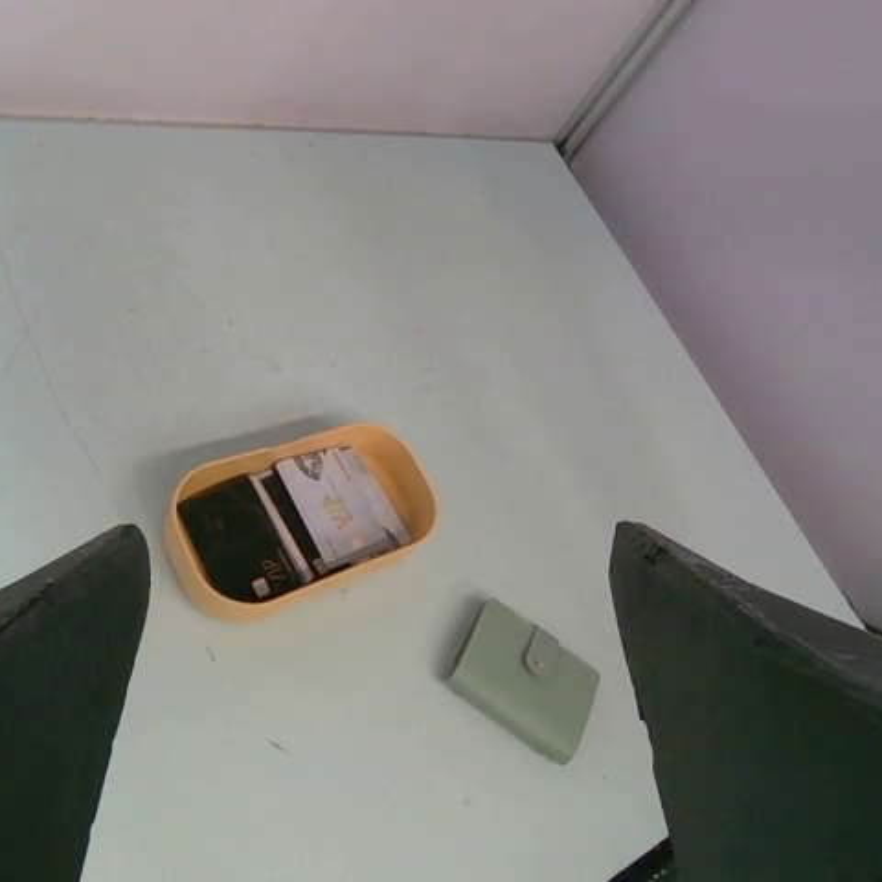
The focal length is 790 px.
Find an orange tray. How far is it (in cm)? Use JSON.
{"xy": [379, 445], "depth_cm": 60.1}
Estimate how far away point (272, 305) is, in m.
0.661
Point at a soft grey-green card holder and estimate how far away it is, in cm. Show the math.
Position in the image: (520, 675)
Opposite edges: (468, 641), (587, 721)
Apparent span = √((587 - 468)² + (721 - 641)²) = 143 px
True span ≈ 10.6 cm
Depth = focal length · true span / apparent span = 790 · 10.6 / 143 = 58.6 cm
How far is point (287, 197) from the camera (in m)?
0.735
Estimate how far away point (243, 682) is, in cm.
49.7
